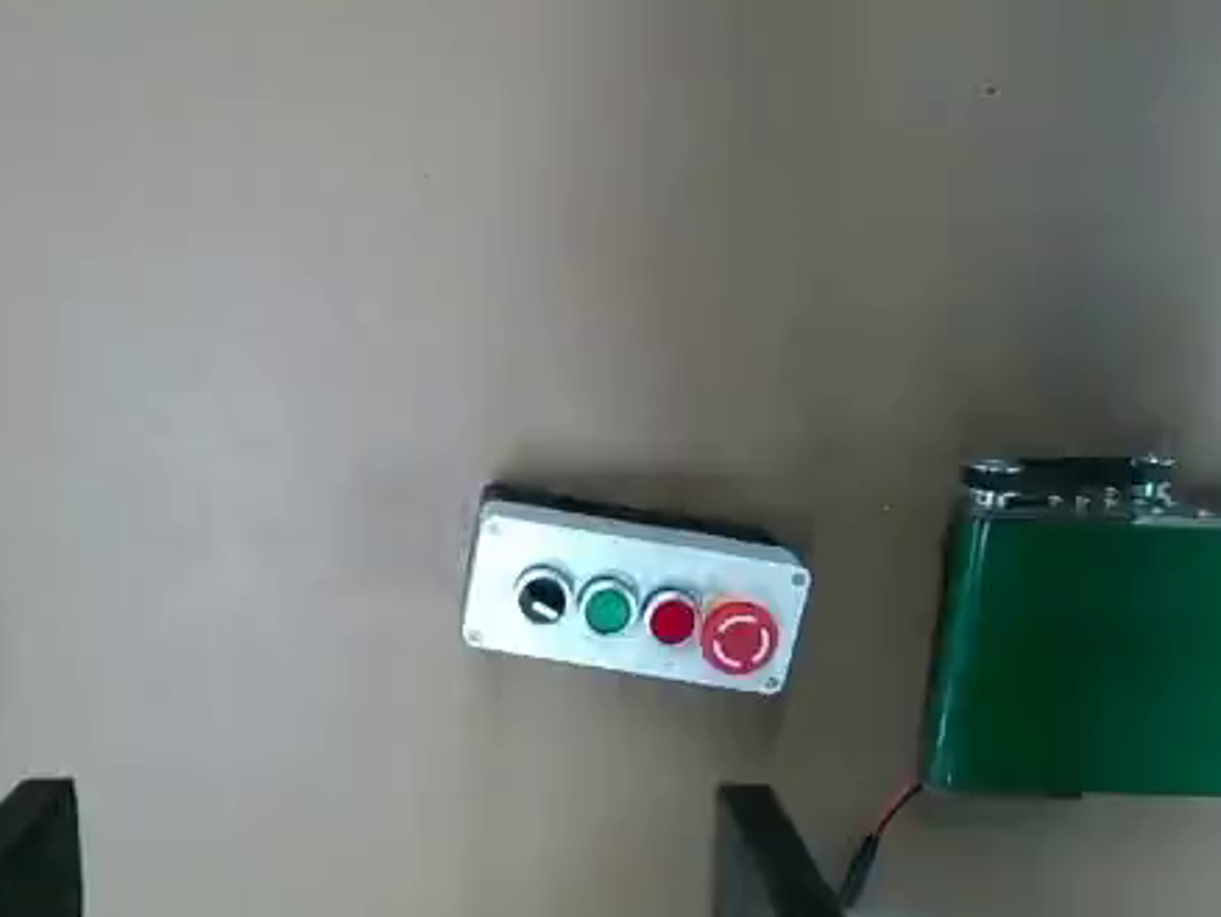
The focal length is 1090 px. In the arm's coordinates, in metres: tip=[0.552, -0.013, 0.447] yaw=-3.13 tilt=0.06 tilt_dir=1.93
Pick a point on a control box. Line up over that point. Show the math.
Control box: pixel (639, 597)
Going straight down, the gripper lands at: (443, 392)
Offset right in the image ≈ 0.100 m
Offset up in the image ≈ -0.098 m
Image right, in the arm's axes = (cos(yaw), sin(yaw)) = (cos(-3.13), sin(-3.13)) = (-1.000, -0.012)
Image up, in the arm's axes = (-sin(yaw), cos(yaw)) = (0.012, -1.000)
Move = offset right × image right + offset up × image up = 0.100 × (-1.000, -0.012) + (-0.098) × (0.012, -1.000) = (-0.101, 0.097) m
Goal = tip + move = (0.552, -0.013) + (-0.101, 0.097) = (0.451, 0.084) m
Length of the move = √((-0.101)² + 0.097²) = 0.140 m
Lined up before the move (within 0.02 m)? 0.140 ≥ 0.02, so no
